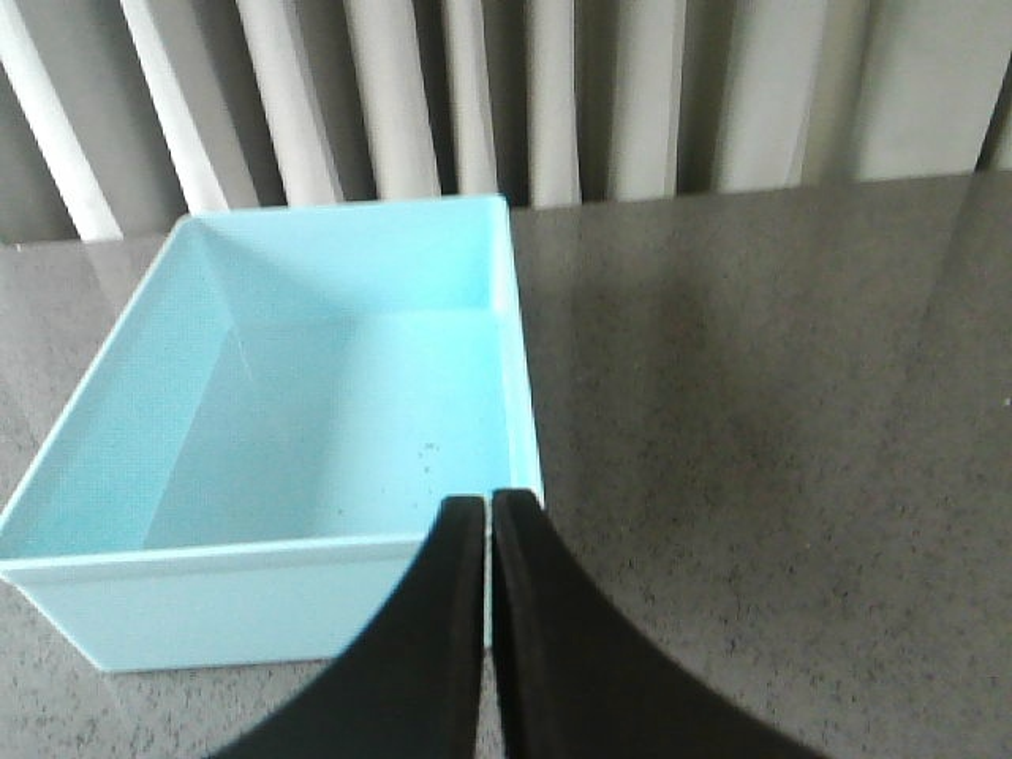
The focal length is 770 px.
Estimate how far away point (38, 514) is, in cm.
36.0
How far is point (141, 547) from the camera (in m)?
0.447
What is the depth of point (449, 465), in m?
0.484
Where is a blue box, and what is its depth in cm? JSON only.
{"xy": [307, 375], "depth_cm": 56.3}
